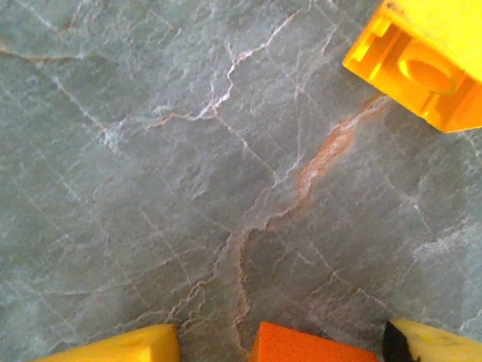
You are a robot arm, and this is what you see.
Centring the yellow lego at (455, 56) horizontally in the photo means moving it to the left.
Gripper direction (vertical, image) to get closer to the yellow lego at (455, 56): up.
